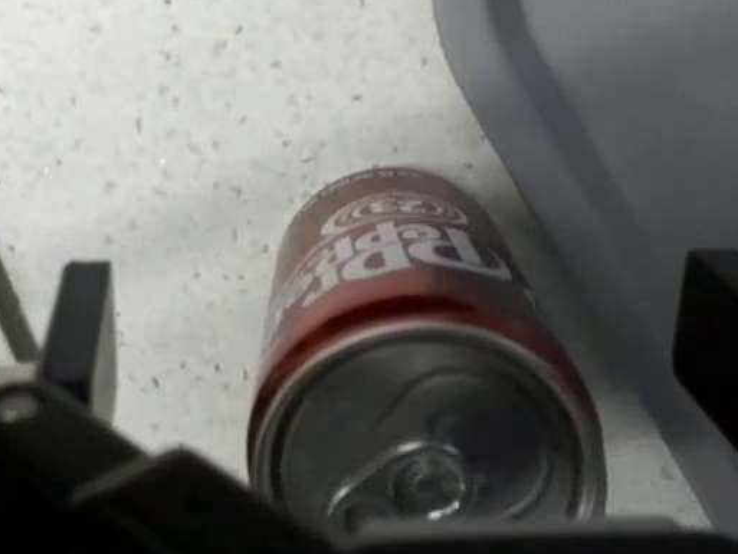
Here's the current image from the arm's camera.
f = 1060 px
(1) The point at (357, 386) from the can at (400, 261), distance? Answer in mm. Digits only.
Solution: 30
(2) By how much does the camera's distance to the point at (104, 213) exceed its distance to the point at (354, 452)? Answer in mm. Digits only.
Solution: 92
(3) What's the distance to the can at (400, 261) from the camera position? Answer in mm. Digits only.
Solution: 189
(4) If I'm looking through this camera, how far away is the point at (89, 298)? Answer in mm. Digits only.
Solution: 140
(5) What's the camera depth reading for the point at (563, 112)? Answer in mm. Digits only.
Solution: 257
